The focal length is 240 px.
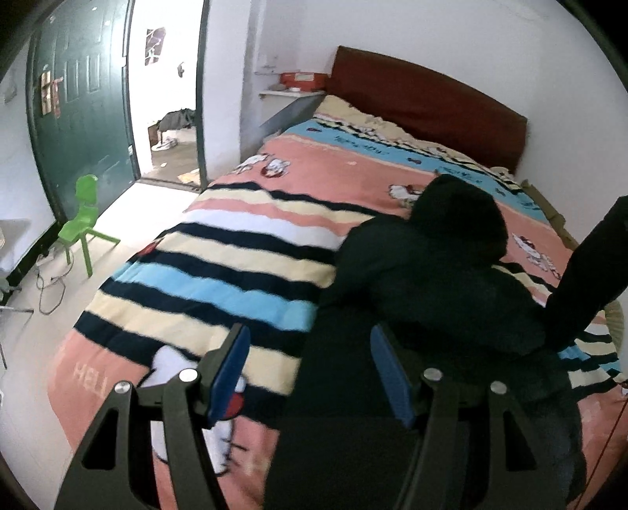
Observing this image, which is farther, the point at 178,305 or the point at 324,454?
the point at 178,305

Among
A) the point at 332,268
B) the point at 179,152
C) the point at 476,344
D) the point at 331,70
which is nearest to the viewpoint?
the point at 476,344

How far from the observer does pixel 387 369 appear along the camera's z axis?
88 millimetres

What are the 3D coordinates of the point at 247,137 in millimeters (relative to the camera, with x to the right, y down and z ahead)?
(-355, -701, 1169)

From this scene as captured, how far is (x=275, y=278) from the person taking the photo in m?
0.356

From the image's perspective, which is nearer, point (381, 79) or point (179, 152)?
point (381, 79)

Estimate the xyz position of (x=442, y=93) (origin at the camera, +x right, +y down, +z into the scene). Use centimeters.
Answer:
(83.7, -108.9, 108.6)

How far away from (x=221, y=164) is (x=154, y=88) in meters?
1.765

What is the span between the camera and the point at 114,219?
1.148 meters

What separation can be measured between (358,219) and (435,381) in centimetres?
44.8

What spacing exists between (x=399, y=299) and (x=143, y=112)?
85.09 inches

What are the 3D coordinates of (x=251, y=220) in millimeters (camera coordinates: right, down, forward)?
(-114, -83, 445)

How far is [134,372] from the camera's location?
19.8 centimetres

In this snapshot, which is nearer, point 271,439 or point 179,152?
point 271,439

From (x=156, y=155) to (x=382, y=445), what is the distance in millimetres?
2677

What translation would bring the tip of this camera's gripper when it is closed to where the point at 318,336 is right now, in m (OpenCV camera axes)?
(0.009, 0.049, 0.138)

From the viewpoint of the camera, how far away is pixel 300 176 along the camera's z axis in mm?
619

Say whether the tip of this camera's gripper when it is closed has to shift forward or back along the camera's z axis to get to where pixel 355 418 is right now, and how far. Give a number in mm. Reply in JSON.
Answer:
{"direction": "forward", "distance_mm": 64}

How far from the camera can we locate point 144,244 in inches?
41.15

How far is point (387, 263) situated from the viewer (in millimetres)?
305

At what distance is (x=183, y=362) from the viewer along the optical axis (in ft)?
0.749

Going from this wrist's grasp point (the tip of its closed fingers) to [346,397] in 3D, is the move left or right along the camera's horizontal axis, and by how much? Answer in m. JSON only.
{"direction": "right", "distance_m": 0.035}

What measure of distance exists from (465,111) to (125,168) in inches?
95.32

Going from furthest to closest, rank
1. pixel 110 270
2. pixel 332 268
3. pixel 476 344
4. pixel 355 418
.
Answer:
pixel 110 270 → pixel 332 268 → pixel 476 344 → pixel 355 418

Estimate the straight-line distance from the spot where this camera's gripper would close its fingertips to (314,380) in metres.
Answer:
0.127

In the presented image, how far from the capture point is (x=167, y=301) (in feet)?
0.965

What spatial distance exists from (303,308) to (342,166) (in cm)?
57.1
